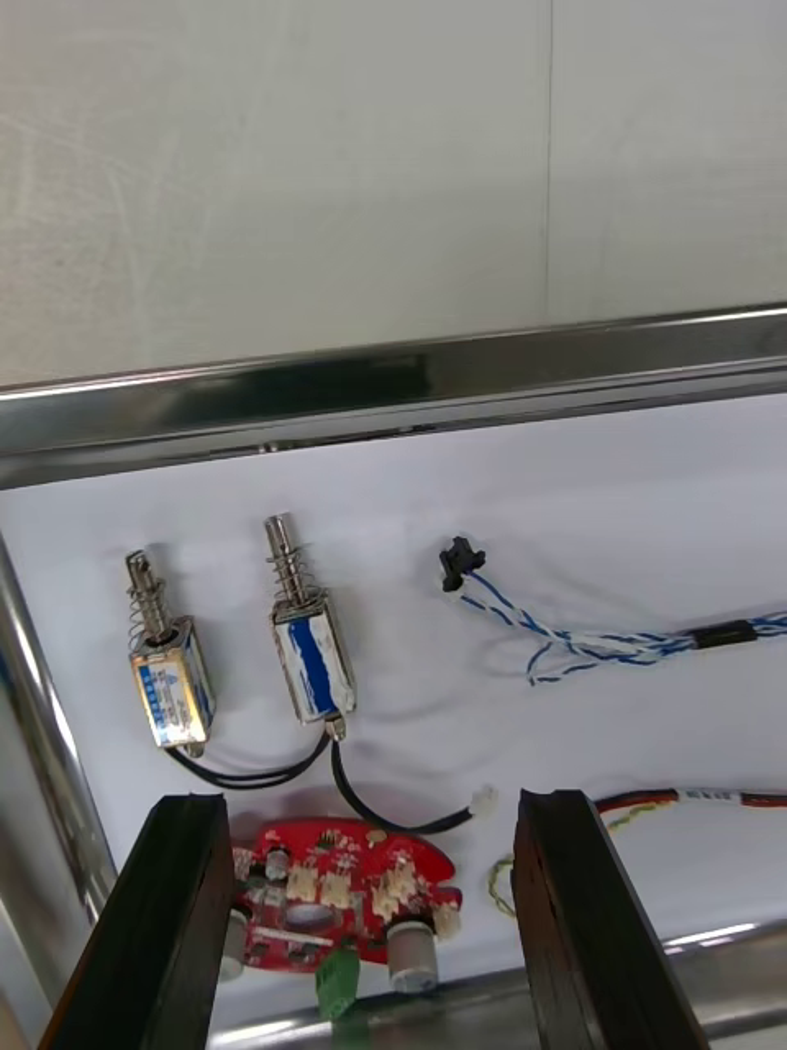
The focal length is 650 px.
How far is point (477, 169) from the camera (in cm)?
14.4
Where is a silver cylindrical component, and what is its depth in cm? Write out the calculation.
Location: (410, 954)
Edge pixels: (389, 958), (435, 955)
Size in the image = √((435 − 389)² + (958 − 955)²) = 46 px
Actual size ≈ 1.5 cm
Distance from the camera = focal length × actual size ÷ size in the image = 650 × 1.5 ÷ 46 = 21.2 cm
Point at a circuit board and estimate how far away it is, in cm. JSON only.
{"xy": [299, 894], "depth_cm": 19.7}
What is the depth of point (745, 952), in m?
0.244
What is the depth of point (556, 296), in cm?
15.6
